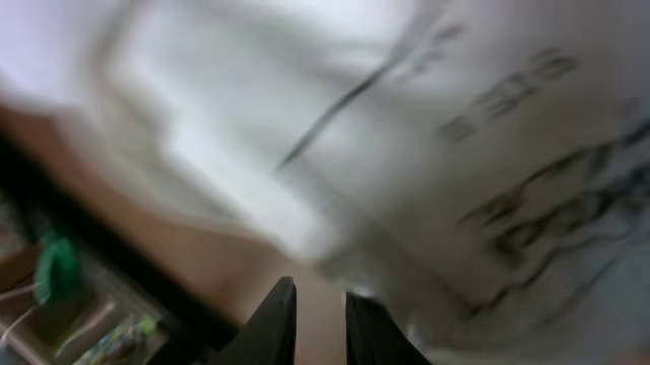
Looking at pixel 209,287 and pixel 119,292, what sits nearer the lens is pixel 209,287.
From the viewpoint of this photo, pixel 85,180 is 20.4 cm away.
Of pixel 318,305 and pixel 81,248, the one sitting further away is pixel 81,248.
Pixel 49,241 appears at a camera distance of 24.2 cm.
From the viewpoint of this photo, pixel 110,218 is 21.9 cm away.
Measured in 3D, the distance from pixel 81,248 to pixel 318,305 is 19.1 cm.
